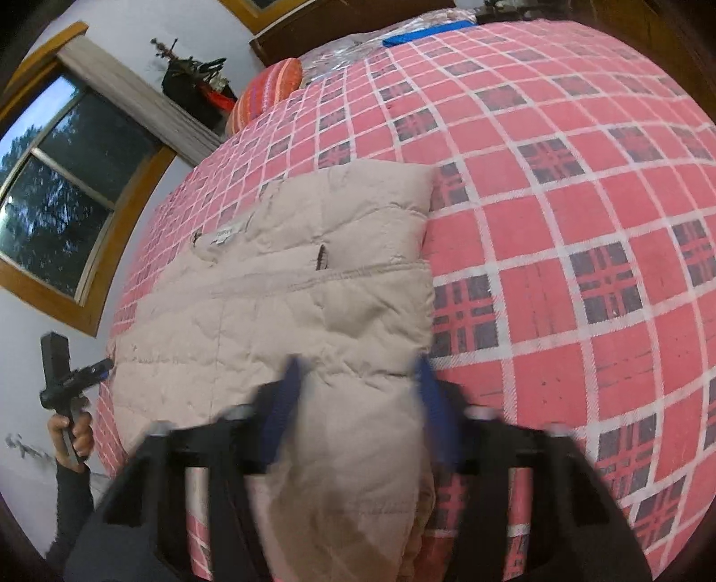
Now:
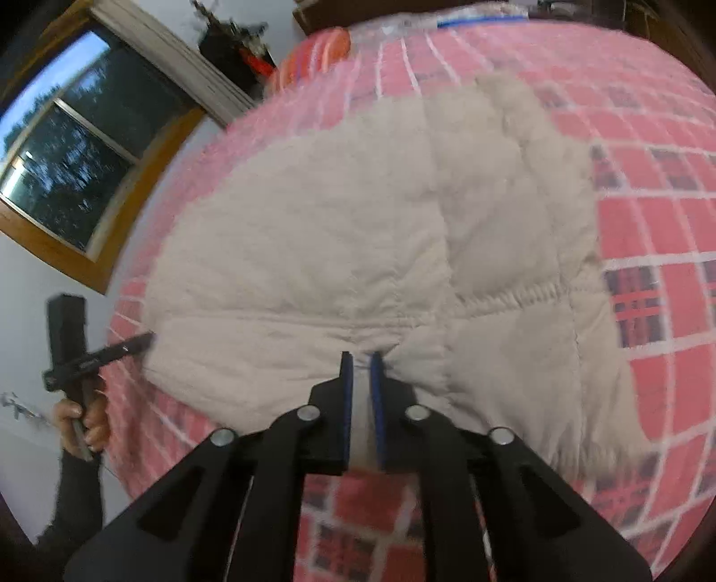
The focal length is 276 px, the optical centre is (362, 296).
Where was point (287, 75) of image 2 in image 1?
[244, 113]
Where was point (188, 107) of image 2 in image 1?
[157, 147]
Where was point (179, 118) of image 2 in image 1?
[150, 159]
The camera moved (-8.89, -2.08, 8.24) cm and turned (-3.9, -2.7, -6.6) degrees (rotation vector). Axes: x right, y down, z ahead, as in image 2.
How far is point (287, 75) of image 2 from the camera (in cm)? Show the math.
Same point in image 1: (244, 113)
Lens distortion: too large to triangulate
Depth by eye ≈ 104.6 cm
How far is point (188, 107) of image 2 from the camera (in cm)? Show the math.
Same point in image 1: (157, 147)
Lens distortion: too large to triangulate
Depth by eye ≈ 140.3 cm
